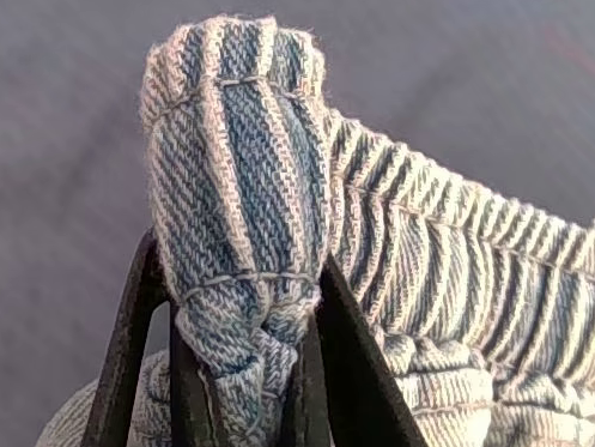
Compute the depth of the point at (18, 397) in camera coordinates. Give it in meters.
The depth is 0.247 m.
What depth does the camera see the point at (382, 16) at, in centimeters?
Approximately 29.7 cm.
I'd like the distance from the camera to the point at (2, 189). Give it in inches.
Around 10.0 in.
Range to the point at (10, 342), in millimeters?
248 mm from the camera.
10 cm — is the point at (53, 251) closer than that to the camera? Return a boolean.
False
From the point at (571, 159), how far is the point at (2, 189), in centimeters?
That's roughly 22.3 cm.
